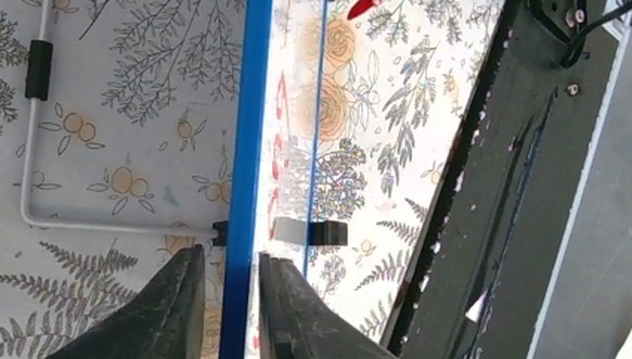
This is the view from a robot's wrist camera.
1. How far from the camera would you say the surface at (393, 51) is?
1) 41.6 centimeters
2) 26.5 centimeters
1)
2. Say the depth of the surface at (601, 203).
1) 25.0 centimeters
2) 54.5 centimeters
2)
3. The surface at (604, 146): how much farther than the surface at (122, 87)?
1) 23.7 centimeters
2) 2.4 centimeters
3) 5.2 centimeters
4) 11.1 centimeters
1)
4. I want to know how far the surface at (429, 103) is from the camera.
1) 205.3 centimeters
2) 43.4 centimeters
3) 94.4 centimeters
2)
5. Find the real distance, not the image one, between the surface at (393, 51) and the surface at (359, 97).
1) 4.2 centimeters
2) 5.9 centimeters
1)
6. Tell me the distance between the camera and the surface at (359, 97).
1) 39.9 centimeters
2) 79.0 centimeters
1)
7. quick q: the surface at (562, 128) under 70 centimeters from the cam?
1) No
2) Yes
2)
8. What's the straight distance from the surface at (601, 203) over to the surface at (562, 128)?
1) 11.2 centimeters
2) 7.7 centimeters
2)
